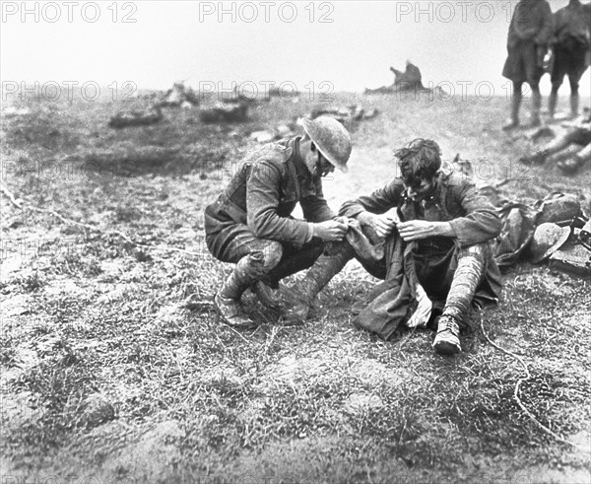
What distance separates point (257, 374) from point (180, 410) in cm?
59

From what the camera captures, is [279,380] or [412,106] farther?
[412,106]

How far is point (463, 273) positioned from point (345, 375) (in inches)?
46.4

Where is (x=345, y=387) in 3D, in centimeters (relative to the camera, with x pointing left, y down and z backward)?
(-31, 90, -355)

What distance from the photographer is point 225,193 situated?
15.0ft

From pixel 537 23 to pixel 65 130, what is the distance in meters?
9.32

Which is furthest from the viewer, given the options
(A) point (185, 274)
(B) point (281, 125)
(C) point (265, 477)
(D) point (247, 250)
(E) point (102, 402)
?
(B) point (281, 125)

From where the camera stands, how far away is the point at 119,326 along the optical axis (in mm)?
4492

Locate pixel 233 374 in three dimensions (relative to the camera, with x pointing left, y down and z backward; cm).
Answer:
(40, 86, -375)

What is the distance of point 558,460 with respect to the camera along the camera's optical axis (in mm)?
2902

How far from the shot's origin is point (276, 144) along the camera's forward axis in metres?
4.45

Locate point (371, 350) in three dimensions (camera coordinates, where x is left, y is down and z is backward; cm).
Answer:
(-54, 76, -403)

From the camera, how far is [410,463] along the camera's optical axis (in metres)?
2.88

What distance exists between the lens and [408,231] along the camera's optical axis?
4.23 metres

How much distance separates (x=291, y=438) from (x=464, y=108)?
36.5 feet

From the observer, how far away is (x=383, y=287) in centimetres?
446

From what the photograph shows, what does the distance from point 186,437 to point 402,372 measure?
1.44 metres

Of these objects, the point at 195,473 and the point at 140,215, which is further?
the point at 140,215

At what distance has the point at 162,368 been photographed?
151 inches

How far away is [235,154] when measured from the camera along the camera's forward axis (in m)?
10.9

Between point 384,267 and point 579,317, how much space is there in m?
1.58

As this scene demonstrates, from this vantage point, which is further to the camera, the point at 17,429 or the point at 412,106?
the point at 412,106

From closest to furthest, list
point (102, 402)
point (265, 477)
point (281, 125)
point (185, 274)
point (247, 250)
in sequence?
point (265, 477) < point (102, 402) < point (247, 250) < point (185, 274) < point (281, 125)
